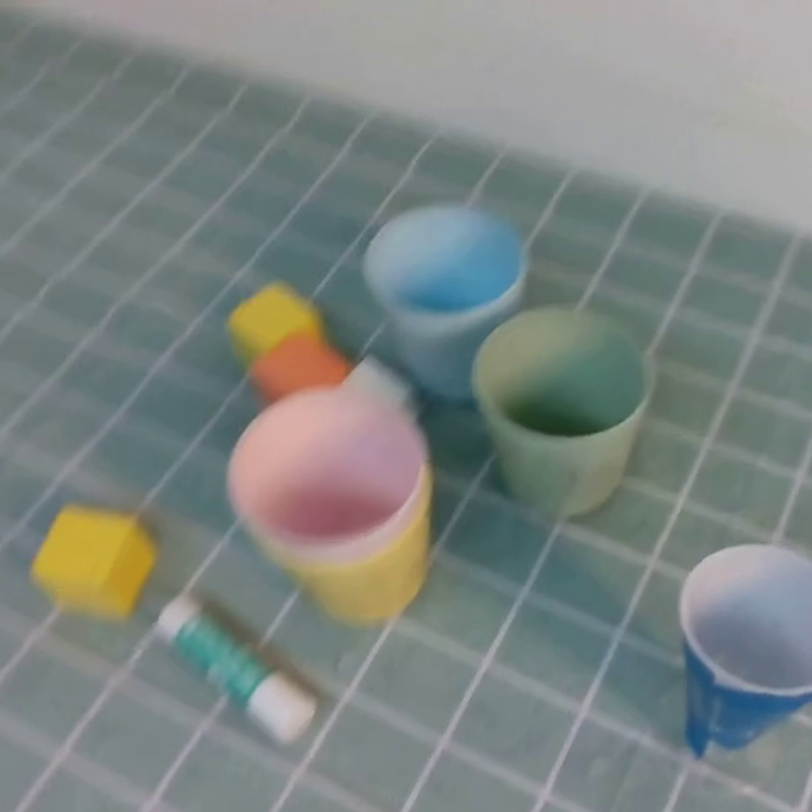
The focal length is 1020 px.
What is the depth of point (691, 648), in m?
0.35
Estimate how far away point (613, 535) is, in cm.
50.7
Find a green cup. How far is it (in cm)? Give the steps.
Position in the image: (560, 379)
Edges: (521, 497), (585, 312)
Span in the image = √((585 − 521)² + (497 − 312)²) = 196 px
Physical span ≈ 9.6 cm
Depth = focal length × physical span ÷ span in the image = 1020 × 9.6 ÷ 196 = 50.0 cm
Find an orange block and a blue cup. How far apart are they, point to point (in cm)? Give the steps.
Orange block: pixel (301, 362), depth ≈ 52.3 cm
Blue cup: pixel (444, 266), depth ≈ 54.0 cm
Gap across the image ≈ 8.9 cm
Depth gap = 54.0 − 52.3 = 1.7 cm
Total distance = √(gap across the image² + depth gap²) = √(8.9² + 1.7²) = 9.1 cm
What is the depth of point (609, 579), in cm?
49.3
